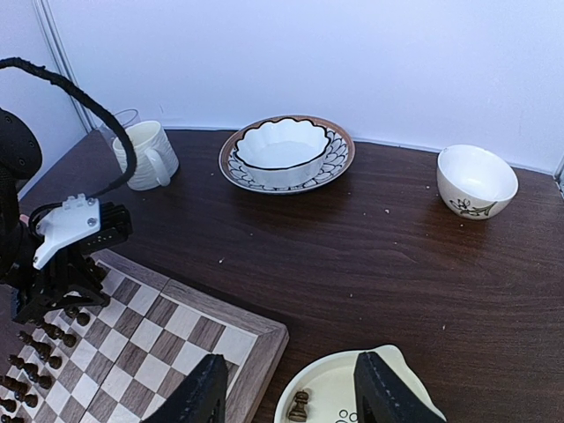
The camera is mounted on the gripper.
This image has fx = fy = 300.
What's the camera depth reading for the cream bowl at <478, 184>?

~371mm.

fingertips to the brown-rimmed patterned plate at <337, 160>, forward component along the gripper's axis only?

~354mm.

Is the board at <142, 343> less than 95mm from where the fingers end? Reply YES or NO.

NO.

In image terms, is the cream bowl at <478, 184> left of the end effector? Reply YES or NO.

NO.

Where does the brown-rimmed patterned plate at <337, 160> sit, left or right, with respect to the gripper?

Right.

